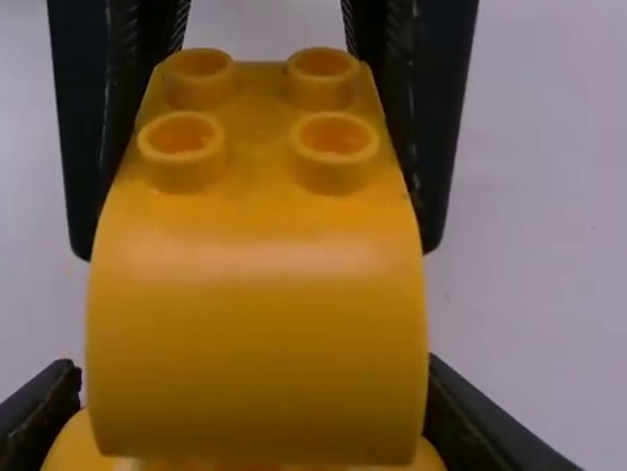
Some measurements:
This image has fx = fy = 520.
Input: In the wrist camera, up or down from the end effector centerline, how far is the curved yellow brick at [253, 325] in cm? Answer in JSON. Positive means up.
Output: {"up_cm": 4.1}
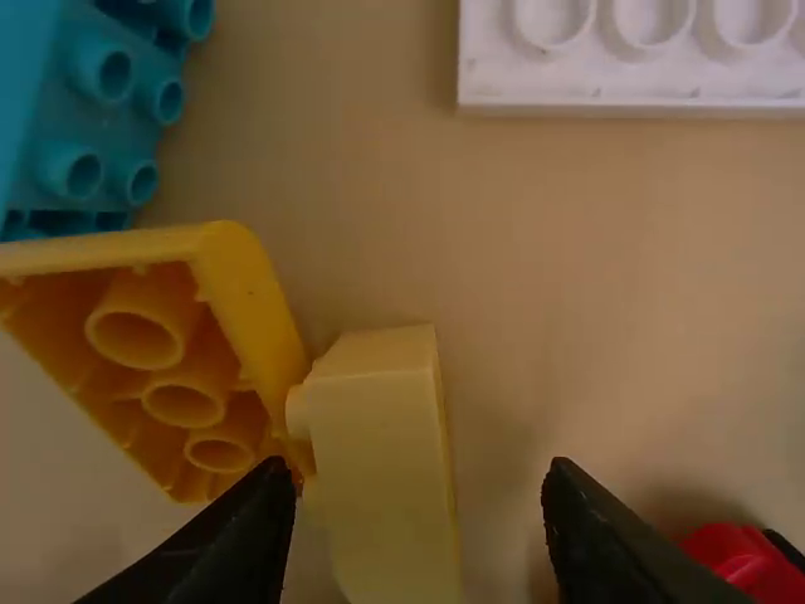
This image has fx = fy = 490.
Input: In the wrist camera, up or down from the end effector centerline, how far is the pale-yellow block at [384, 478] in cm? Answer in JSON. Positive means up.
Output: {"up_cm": 1.2}
